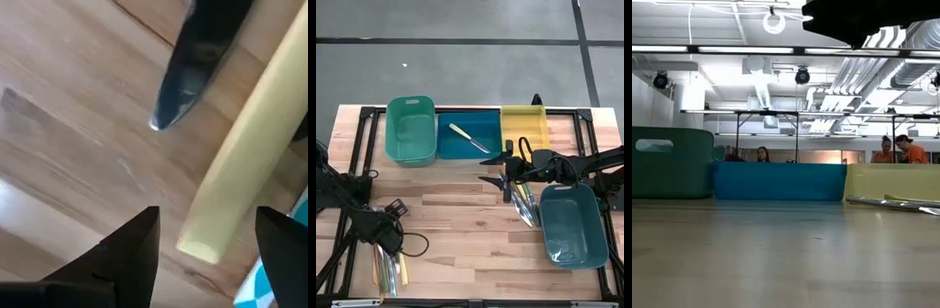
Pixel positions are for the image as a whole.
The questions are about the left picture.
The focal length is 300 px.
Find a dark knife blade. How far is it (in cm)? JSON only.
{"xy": [192, 64], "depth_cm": 8.9}
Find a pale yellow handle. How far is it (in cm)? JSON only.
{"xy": [265, 129], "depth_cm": 9.3}
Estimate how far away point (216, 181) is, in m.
0.105
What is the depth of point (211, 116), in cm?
9.9
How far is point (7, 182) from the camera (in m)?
0.127
